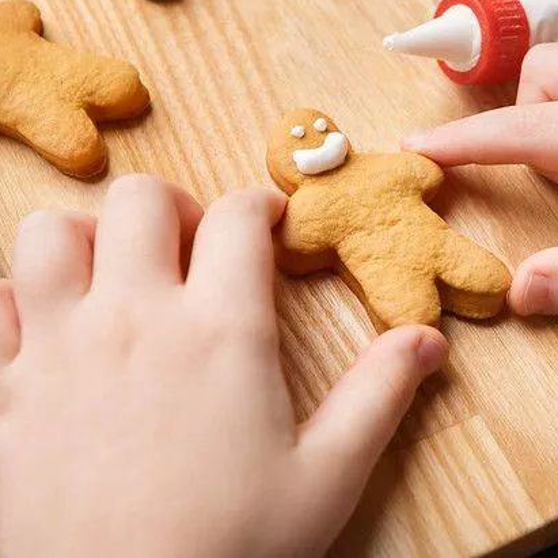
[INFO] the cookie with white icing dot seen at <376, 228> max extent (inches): 2.8
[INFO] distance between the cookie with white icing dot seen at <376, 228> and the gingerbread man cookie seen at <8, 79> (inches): 4.2
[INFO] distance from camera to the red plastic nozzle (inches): 16.7
